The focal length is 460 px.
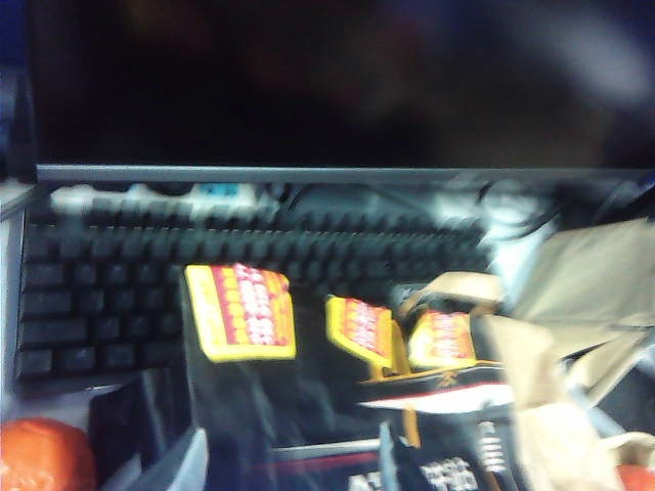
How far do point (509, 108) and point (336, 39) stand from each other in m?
0.17

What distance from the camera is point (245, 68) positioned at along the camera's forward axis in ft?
0.74

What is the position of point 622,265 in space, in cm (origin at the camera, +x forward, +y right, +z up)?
(50.1, 30.7, -2.0)

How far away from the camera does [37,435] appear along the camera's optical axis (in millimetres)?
245

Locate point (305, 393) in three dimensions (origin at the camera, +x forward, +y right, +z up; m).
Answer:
(0.228, -0.015, -0.072)

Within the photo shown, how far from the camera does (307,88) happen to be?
0.824 feet

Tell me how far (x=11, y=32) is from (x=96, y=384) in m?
0.31

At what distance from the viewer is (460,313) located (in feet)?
1.18

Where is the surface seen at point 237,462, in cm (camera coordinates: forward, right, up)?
(19.4, -4.1, -9.0)

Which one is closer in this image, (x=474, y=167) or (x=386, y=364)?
(x=386, y=364)

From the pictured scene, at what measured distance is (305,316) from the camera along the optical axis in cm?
24.7

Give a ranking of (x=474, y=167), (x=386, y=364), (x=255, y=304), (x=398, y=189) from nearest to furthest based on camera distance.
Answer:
(x=255, y=304) < (x=386, y=364) < (x=474, y=167) < (x=398, y=189)

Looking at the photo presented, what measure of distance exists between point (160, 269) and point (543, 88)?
1.001 feet

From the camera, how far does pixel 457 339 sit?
0.35 metres

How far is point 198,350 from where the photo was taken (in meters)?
0.19

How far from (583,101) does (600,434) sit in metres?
0.36

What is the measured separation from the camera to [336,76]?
25.0 cm

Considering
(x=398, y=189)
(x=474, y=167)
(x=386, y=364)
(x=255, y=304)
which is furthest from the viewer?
(x=398, y=189)

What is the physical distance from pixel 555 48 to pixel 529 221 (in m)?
0.37

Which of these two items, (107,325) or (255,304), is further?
(107,325)

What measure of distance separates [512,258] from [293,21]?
456mm

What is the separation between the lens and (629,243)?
1.712 ft

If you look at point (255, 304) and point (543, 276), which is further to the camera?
point (543, 276)
